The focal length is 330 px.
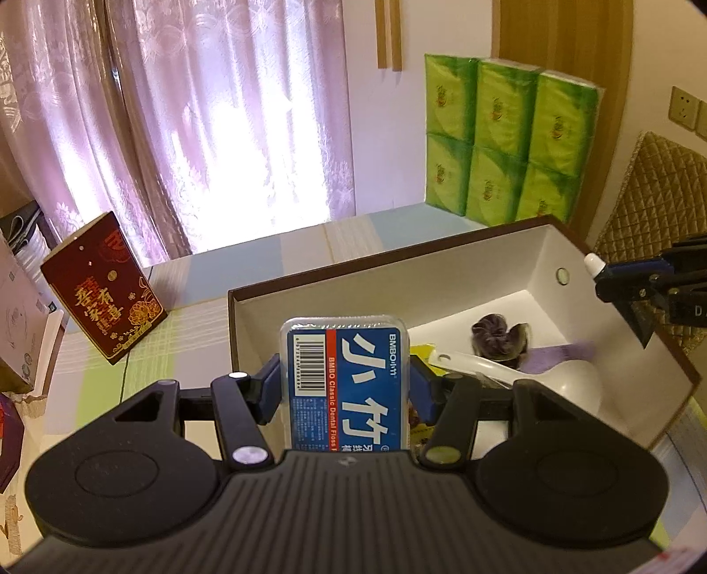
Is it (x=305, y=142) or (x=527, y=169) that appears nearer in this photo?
(x=527, y=169)

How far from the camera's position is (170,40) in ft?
2.63

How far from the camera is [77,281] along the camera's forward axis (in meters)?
0.25

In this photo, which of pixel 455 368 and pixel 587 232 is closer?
pixel 455 368

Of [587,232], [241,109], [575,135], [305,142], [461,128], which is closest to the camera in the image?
[575,135]

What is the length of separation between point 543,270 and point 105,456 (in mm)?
414

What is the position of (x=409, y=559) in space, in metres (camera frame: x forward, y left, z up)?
(0.034, -0.009, -0.041)

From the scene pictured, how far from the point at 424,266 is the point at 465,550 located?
10.70 inches

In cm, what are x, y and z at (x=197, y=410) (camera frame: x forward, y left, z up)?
(9.0, 4.7, -4.1)

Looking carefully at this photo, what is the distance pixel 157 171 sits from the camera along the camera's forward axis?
103.9 cm

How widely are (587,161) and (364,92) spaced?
831 mm

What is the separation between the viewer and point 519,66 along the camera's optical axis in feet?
1.04

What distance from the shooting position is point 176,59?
0.86 metres

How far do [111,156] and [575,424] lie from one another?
1.37m

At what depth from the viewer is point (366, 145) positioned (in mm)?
1115

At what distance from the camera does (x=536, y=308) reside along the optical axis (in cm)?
36.3

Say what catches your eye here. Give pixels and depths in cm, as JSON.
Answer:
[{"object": "checked tablecloth", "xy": [146, 353], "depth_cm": 34.5}]

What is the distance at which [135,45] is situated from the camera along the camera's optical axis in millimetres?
722
